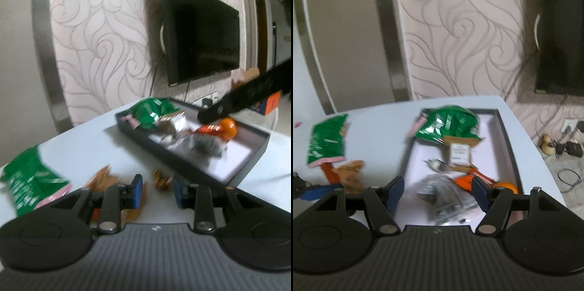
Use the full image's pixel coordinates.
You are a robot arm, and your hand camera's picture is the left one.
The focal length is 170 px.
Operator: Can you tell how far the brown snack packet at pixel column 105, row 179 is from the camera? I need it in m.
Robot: 0.219 meters.
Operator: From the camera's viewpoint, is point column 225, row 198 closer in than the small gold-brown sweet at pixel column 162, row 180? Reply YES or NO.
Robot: YES.
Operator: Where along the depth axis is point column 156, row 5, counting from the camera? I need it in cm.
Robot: 56.1 centimeters.
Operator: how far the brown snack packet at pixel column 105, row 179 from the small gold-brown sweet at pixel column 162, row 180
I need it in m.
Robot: 0.081 meters.
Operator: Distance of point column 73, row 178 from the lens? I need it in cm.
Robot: 27.5 centimeters.
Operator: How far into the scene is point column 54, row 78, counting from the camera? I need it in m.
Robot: 0.410 meters.
